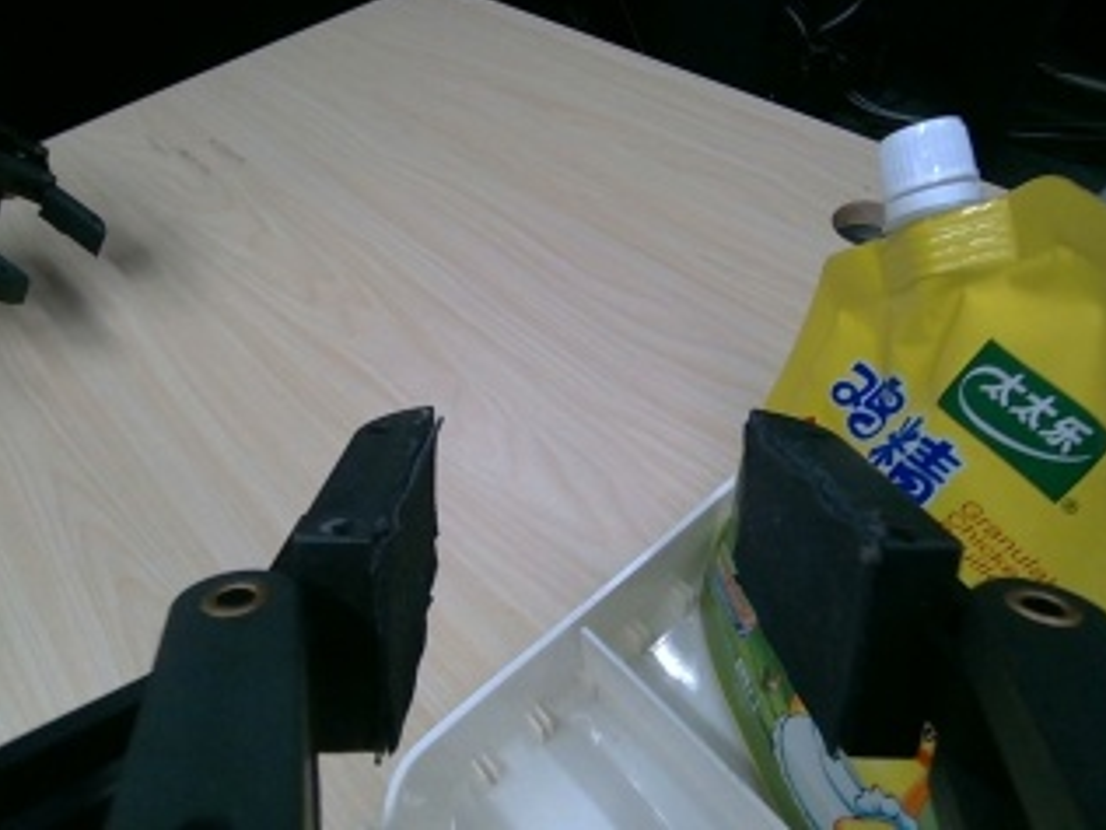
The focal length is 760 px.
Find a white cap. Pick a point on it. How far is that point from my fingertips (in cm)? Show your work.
Where the fingertips would meet: pixel (573, 453), depth ≈ 11.2 cm
White cap: pixel (929, 159), depth ≈ 17.5 cm
Ahead = object depth − fingertip depth = 17.5 − 11.2 = 6.3 cm
Right of the fingertips ≈ 8.7 cm
Down from the fingertips ≈ -6.4 cm
Total distance = √(ahead² + right² + down²) = √(6.3² + 8.7² + (-6.4)²) = 12.5 cm
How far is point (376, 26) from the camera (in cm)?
71.6
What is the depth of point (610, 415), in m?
0.385
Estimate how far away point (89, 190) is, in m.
0.574
